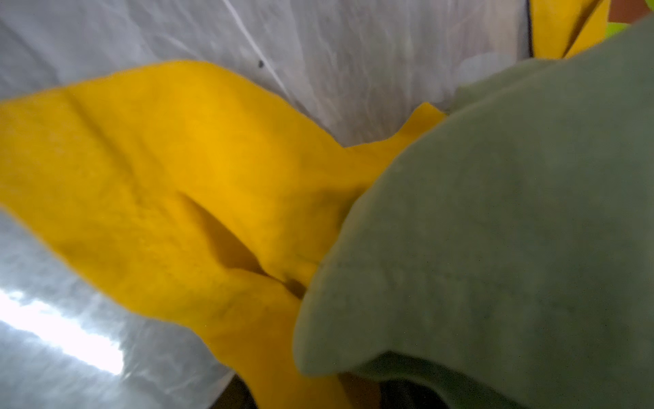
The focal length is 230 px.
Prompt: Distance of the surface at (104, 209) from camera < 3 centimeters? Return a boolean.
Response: False

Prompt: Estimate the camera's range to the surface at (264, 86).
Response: 8.4 centimeters.

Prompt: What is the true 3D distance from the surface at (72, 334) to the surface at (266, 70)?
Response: 9.8 centimeters.

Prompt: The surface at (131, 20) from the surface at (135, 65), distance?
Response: 1.1 centimeters.

